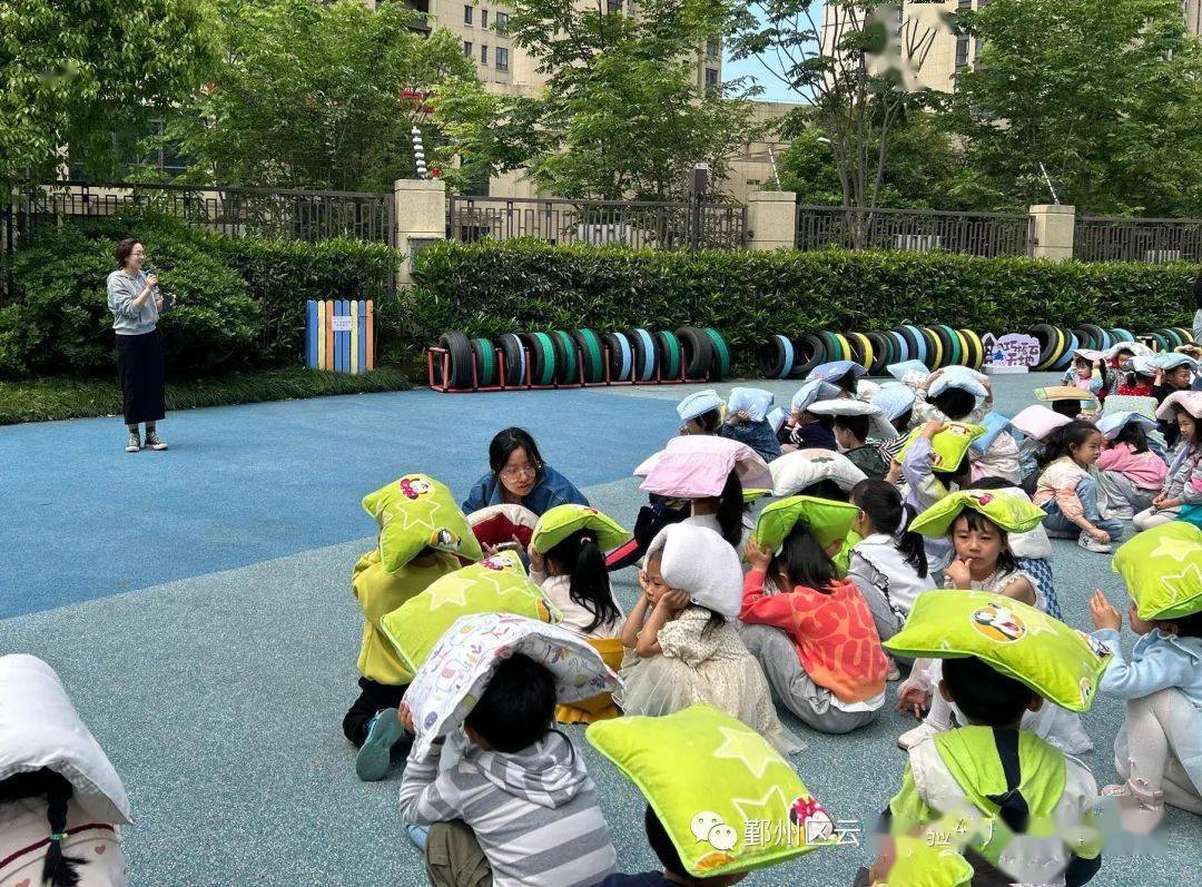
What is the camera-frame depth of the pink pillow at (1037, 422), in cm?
754.7
